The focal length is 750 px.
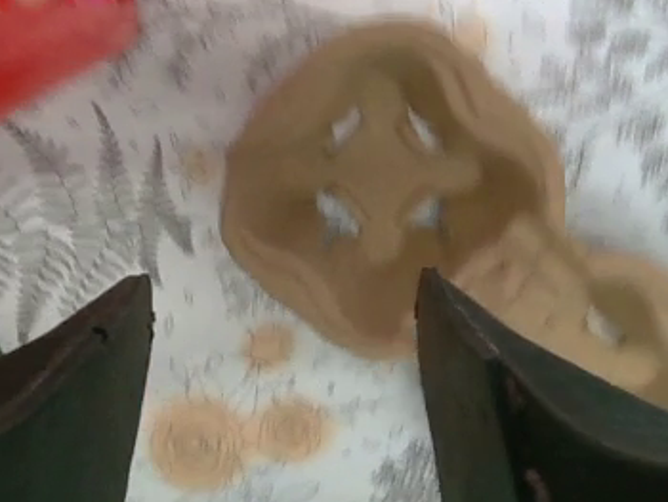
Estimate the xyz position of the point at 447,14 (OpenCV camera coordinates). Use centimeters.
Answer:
(4.3, -8.9, 28.0)

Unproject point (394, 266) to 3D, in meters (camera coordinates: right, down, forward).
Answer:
(0.023, 0.005, 0.293)

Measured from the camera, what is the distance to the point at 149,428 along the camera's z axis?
1.064 ft

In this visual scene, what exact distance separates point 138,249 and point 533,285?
154 millimetres

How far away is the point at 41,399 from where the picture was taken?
8.5 cm

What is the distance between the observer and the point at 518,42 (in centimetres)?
28.3

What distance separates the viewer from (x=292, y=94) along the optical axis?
0.25 m

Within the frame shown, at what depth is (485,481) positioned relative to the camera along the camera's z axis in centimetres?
10.0

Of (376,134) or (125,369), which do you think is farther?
(376,134)

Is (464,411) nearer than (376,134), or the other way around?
(464,411)

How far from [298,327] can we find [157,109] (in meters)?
0.10

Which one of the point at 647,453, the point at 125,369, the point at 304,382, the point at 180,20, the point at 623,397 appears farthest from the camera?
the point at 304,382

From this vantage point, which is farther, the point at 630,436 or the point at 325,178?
the point at 325,178

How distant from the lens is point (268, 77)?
28.5 cm

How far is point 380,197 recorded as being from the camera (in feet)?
0.95

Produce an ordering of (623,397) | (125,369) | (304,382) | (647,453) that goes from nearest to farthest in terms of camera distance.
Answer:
(647,453) → (623,397) → (125,369) → (304,382)

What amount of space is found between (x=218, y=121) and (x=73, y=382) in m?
0.21

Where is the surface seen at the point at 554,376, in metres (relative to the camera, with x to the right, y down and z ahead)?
(0.027, 0.015, 0.096)

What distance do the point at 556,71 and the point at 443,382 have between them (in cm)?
19.6

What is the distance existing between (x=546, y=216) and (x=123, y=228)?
0.16m

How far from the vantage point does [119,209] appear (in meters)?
0.30

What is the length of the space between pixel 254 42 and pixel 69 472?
0.708 ft

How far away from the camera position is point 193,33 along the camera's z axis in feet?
0.92
